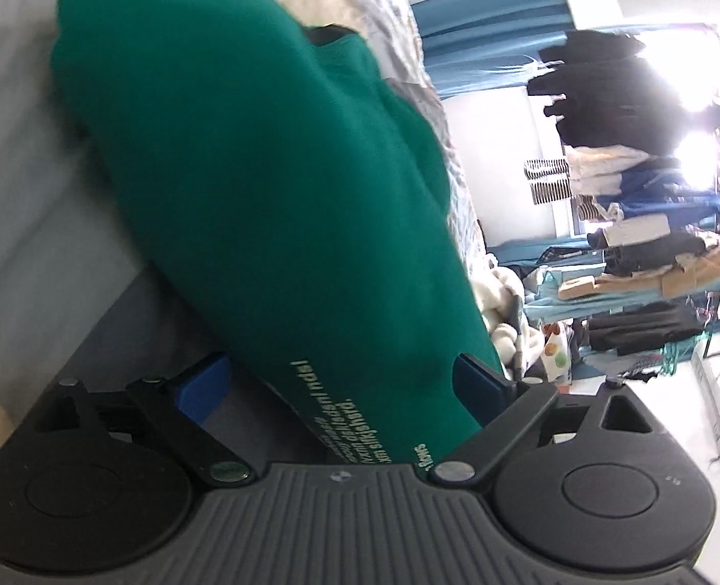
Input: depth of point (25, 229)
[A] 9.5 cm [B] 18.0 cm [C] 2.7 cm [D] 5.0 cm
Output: A
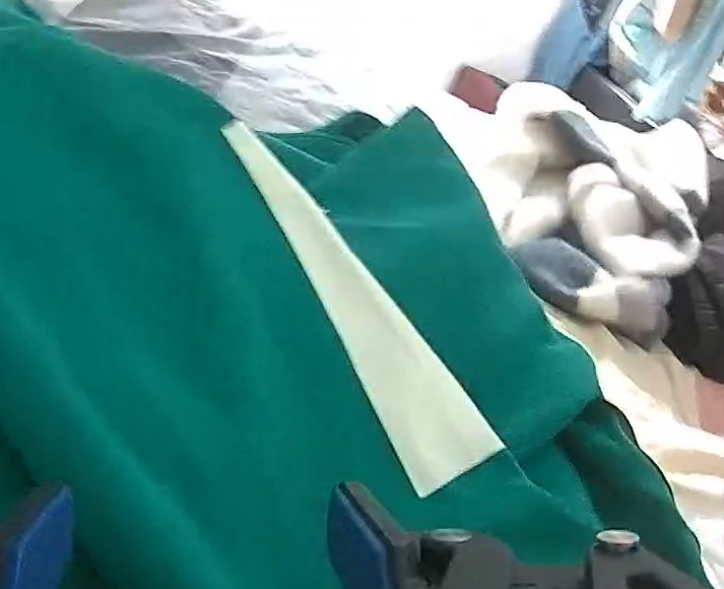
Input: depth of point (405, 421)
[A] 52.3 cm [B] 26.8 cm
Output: B
